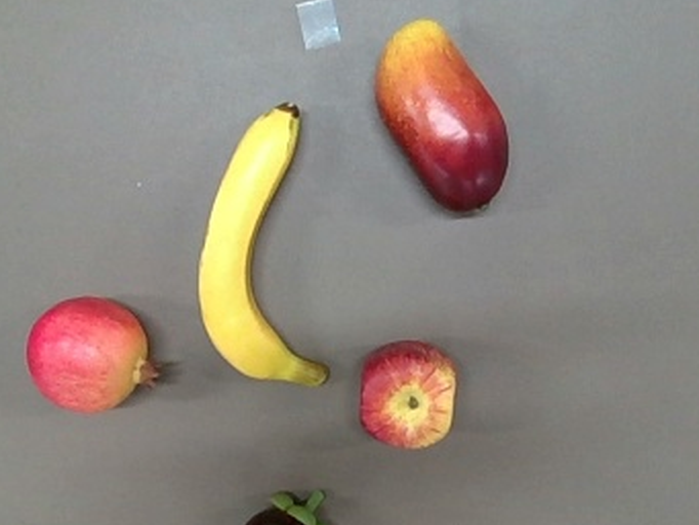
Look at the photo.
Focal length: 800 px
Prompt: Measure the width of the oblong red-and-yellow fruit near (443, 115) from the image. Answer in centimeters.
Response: 6.2 cm

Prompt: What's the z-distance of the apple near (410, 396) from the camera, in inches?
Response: 19.7 in

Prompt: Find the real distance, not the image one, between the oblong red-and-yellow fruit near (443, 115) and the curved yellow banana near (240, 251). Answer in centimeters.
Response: 15.3 cm

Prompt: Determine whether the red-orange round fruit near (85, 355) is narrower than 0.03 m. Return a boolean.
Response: false

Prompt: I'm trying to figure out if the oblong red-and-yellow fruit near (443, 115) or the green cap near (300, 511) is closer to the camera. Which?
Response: the oblong red-and-yellow fruit

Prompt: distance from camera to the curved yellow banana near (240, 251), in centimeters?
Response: 51.7 cm

